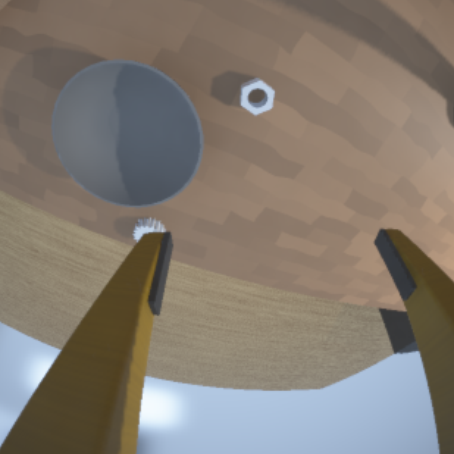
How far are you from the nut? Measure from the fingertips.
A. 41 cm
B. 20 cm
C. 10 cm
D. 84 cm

B. 20 cm

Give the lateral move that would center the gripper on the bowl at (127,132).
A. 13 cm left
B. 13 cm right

A. 13 cm left

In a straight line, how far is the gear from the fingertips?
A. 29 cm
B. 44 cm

A. 29 cm

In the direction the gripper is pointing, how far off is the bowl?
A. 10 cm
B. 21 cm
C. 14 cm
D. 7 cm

B. 21 cm

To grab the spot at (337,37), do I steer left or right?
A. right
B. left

A. right

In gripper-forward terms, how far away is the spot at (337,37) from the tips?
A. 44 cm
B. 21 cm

B. 21 cm

